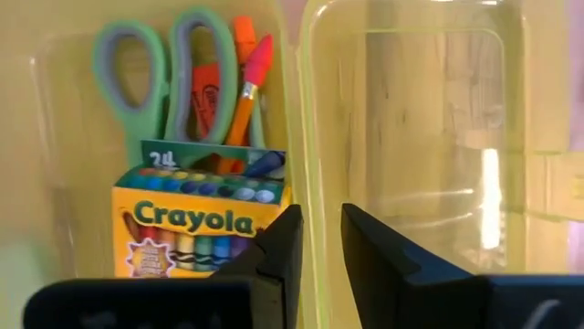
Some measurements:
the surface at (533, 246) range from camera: 0.179 m
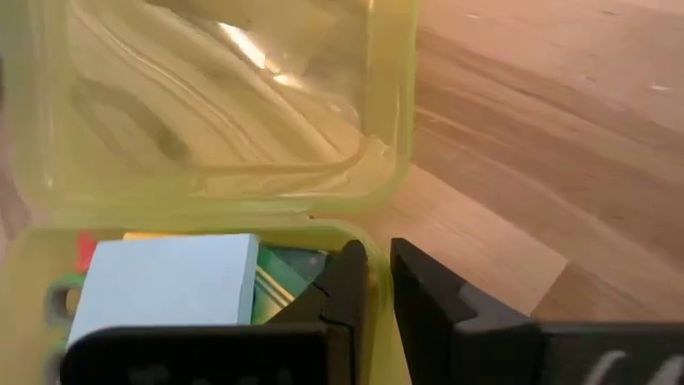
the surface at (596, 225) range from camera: 0.113 m
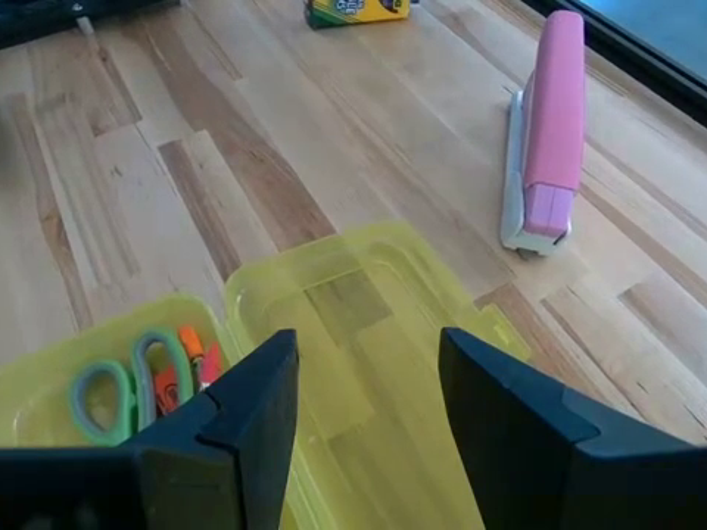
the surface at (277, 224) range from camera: 0.354 m
